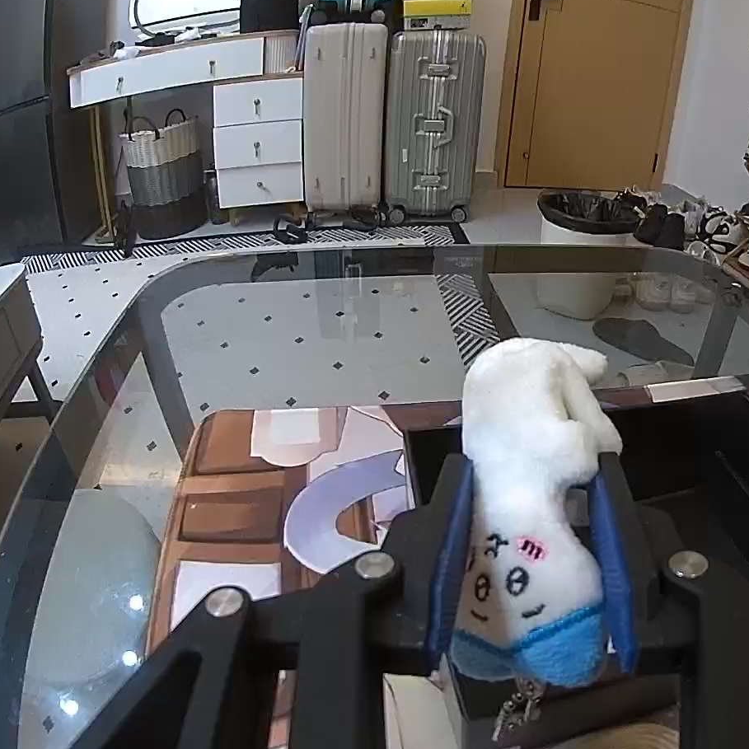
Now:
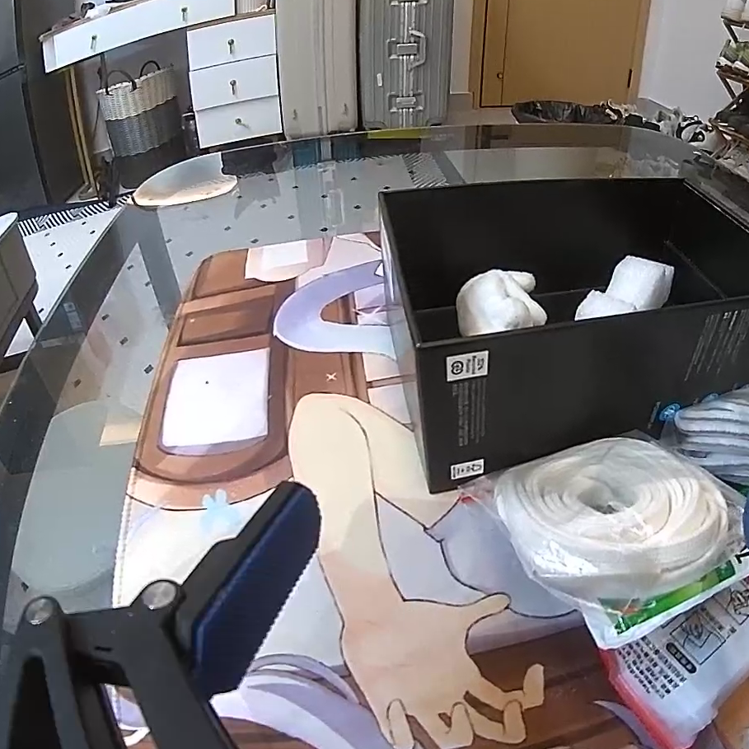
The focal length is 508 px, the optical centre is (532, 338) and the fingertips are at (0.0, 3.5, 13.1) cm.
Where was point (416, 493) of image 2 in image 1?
out of view
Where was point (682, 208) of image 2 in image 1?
[740, 421]
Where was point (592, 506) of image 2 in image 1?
out of view
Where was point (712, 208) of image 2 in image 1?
out of view
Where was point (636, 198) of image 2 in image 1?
[694, 410]
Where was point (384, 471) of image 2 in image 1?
[414, 736]
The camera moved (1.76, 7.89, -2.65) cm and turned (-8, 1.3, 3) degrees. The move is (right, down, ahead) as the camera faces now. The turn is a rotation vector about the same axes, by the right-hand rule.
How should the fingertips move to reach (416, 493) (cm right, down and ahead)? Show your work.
Match in image 1: out of view, so can't triangulate
Depth by eye ≈ 18.4 cm
Right of the camera ≈ -4.4 cm
Down from the camera ≈ 6.0 cm
From the fingertips = (right, down, depth) - fingertips = (-4.4, 6.0, 18.4) - (0.0, 3.5, 13.1) = (-4.4, 2.5, 5.3) cm
Between the fingers? no
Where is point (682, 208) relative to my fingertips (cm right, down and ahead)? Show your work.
Match in image 1: (740, 421)
Lens distortion: too large to triangulate
Depth by eye ≈ 27.9 cm
Right of the camera ≈ 8.7 cm
Down from the camera ≈ -7.5 cm
From the fingertips = (right, down, depth) - fingertips = (8.7, -7.5, 27.9) - (0.0, 3.5, 13.1) = (8.7, -11.0, 14.8) cm
Between the fingers? no
